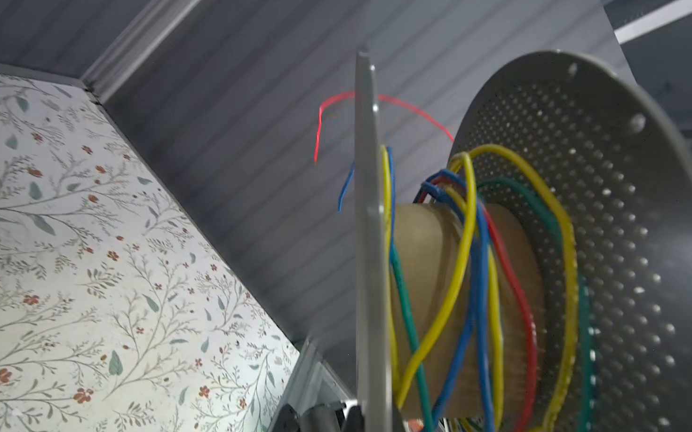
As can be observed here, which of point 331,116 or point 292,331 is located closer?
point 331,116

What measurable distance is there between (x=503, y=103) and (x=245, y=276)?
0.796 m

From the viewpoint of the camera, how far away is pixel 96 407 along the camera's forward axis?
0.392 meters

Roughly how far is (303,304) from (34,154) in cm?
55.7

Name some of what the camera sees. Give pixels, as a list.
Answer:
- brown cardboard core (423,260)

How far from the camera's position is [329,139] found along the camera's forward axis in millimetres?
730

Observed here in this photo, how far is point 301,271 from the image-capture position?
0.805 m

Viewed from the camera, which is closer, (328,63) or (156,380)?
(156,380)

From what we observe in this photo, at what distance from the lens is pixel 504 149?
114mm

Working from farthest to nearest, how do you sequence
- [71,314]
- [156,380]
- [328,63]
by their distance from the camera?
[328,63] > [156,380] > [71,314]

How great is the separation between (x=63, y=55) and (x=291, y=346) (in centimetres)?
71.6

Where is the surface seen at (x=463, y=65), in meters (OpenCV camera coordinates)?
(0.245, -0.289, 0.661)

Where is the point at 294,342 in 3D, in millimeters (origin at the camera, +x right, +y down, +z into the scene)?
(-136, 318, 839)

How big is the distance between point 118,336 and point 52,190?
0.236 m

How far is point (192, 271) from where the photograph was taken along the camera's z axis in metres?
0.650

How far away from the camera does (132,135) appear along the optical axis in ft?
2.610

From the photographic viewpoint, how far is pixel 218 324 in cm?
62.0

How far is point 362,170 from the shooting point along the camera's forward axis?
0.063m
